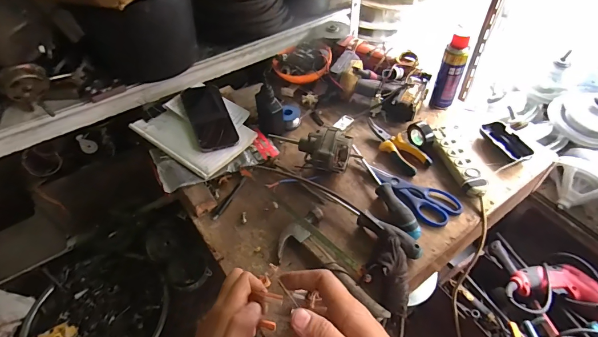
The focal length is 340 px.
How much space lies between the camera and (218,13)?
0.809 m

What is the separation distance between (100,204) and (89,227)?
6.8 centimetres

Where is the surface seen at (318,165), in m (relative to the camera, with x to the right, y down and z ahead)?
(0.037, -0.005, 0.650)

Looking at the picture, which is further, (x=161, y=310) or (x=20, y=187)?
(x=20, y=187)

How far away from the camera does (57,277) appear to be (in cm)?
79.8

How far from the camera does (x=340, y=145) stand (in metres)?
0.634

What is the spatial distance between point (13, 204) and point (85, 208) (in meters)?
0.272

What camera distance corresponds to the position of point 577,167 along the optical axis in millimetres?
727

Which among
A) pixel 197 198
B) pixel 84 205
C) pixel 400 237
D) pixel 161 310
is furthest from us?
pixel 84 205

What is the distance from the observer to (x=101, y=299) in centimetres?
74.4

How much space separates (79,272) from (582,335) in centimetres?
104.6

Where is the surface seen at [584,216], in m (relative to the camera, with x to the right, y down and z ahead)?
(0.653, 0.110, 0.783)

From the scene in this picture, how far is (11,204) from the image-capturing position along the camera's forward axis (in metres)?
0.931

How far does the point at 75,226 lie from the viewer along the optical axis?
85.1 cm

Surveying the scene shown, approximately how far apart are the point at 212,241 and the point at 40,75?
488 mm

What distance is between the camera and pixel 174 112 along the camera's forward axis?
2.326ft

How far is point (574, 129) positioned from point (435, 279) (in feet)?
1.484

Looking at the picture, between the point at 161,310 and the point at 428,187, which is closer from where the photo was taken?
the point at 428,187

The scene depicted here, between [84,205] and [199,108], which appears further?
[199,108]

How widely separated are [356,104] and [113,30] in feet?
1.796

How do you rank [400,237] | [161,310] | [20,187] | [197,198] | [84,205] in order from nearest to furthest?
[400,237] → [197,198] → [161,310] → [84,205] → [20,187]

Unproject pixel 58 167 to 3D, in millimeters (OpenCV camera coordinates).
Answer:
(-574, -2, 817)

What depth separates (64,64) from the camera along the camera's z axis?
2.418 ft
